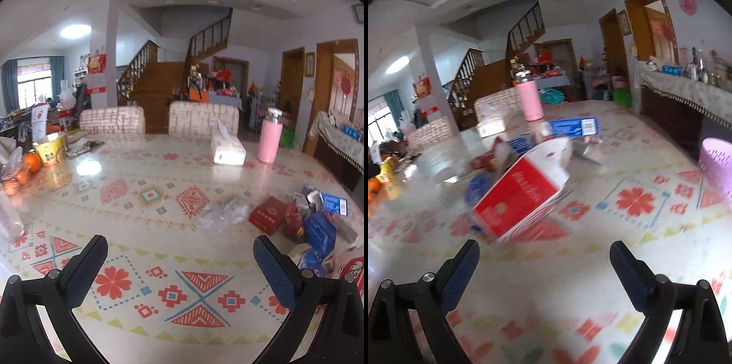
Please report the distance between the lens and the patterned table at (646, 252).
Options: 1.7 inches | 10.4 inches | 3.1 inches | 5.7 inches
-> 5.7 inches
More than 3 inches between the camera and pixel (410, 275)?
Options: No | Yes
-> Yes
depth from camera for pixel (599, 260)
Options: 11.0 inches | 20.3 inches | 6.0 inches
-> 6.0 inches
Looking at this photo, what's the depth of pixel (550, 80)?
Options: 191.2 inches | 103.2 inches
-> 103.2 inches
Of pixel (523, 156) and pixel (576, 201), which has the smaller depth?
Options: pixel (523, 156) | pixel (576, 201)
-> pixel (523, 156)
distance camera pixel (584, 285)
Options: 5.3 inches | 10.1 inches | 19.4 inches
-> 5.3 inches
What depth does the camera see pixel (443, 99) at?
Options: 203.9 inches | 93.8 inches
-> 93.8 inches
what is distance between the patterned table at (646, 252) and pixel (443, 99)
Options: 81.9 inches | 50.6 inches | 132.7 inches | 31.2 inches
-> 132.7 inches
